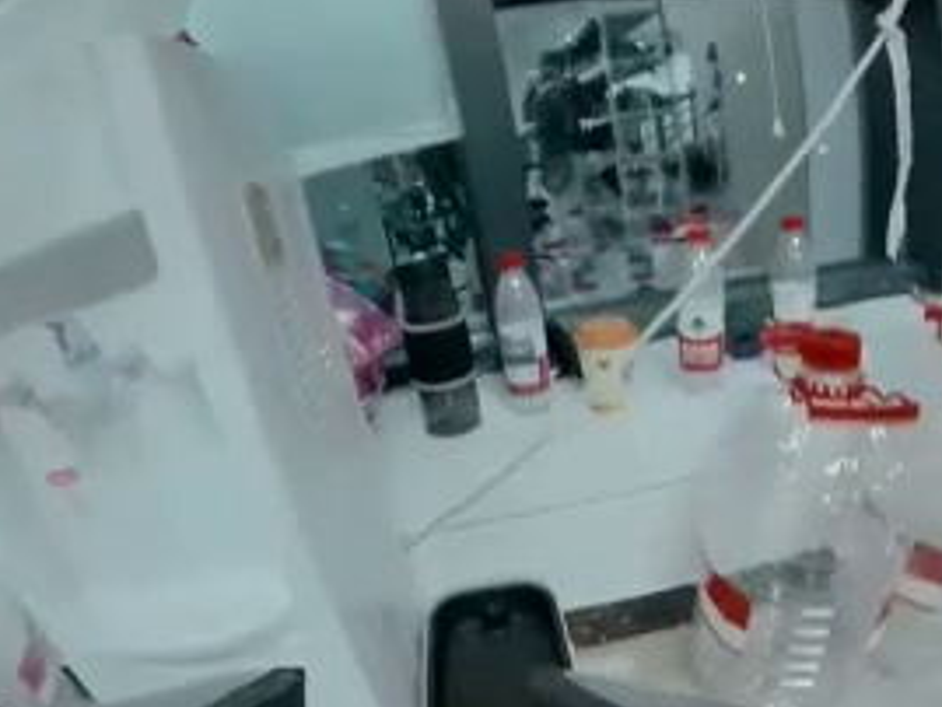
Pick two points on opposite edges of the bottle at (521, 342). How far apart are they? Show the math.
Actual size ≈ 21.7 cm
Endpoints: (511, 253), (530, 409)
Size in the image = sqrt((530 - 511)^2 + (409 - 253)^2) = 157 px
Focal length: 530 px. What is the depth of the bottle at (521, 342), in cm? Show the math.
Distance = focal length * actual size / size in the image = 530 * 21.7 / 157 = 73.3 cm
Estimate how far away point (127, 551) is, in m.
0.394
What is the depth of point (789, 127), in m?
0.913
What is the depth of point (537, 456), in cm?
69.4
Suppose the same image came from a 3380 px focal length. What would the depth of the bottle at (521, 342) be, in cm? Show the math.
Distance = focal length * actual size / size in the image = 3380 * 21.7 / 157 = 467.2 cm
